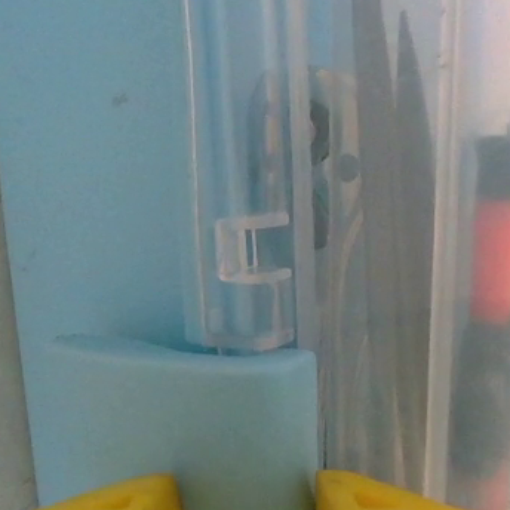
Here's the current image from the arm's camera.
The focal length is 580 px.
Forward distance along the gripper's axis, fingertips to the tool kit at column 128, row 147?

about 39 mm

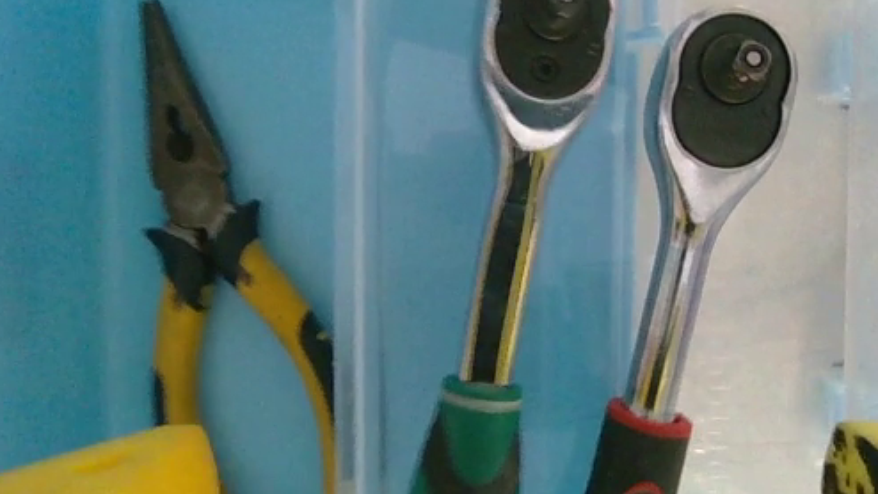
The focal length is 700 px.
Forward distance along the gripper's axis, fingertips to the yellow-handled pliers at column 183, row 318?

about 99 mm

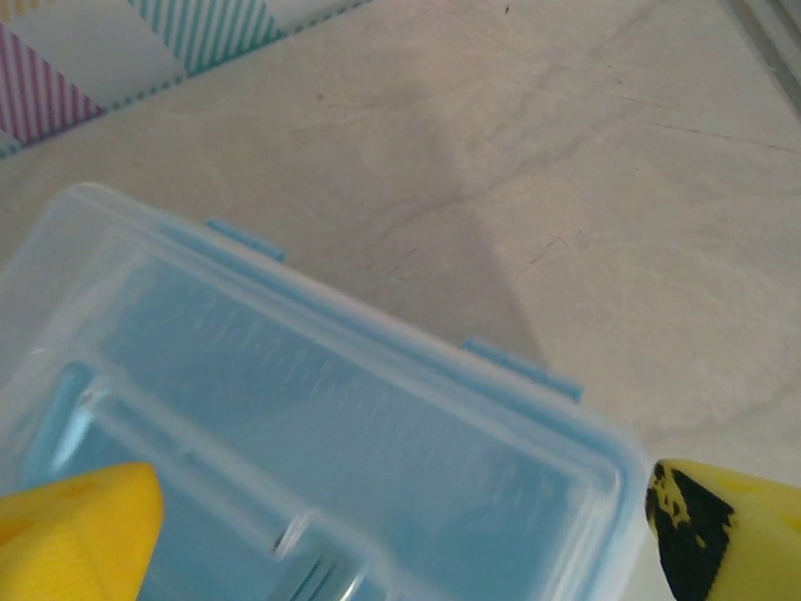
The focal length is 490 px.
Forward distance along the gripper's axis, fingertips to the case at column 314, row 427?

about 148 mm

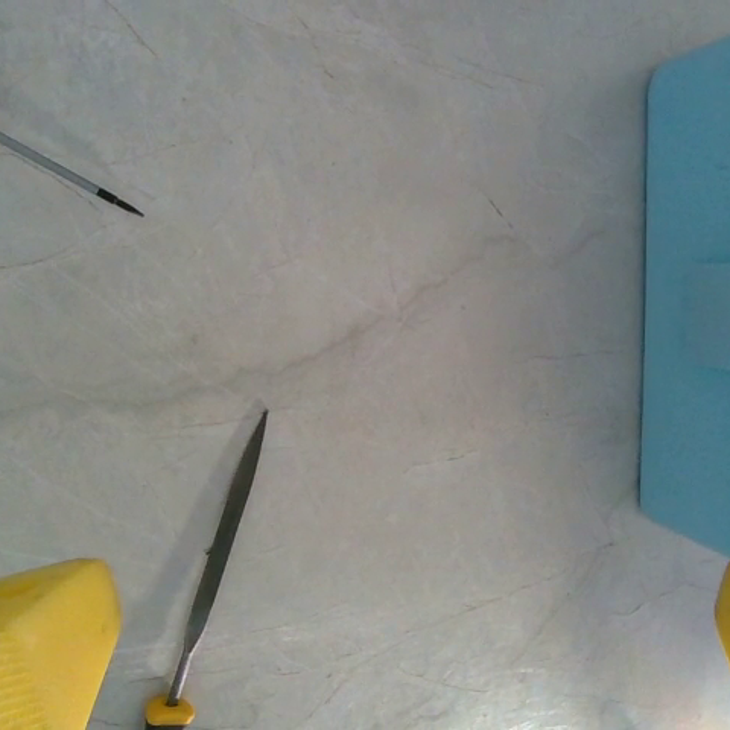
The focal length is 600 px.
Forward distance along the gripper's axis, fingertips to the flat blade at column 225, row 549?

about 107 mm

